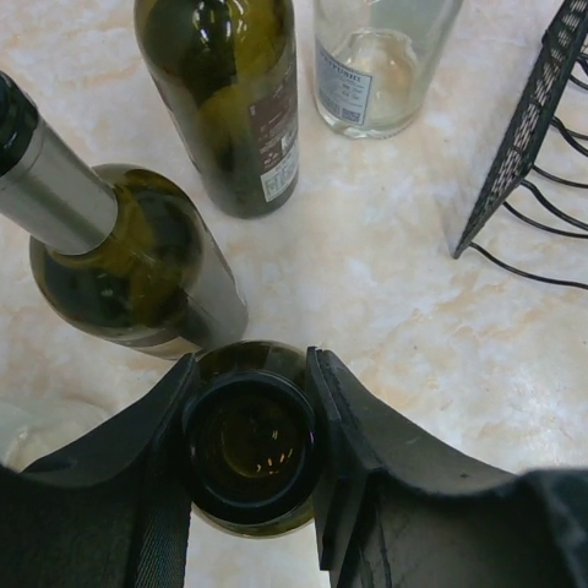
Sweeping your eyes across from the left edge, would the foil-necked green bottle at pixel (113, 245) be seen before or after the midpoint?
before
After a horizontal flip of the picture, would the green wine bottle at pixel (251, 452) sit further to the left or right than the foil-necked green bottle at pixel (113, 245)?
left
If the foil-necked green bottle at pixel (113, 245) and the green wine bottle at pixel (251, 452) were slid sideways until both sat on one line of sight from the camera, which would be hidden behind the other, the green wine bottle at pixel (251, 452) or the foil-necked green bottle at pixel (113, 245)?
the foil-necked green bottle
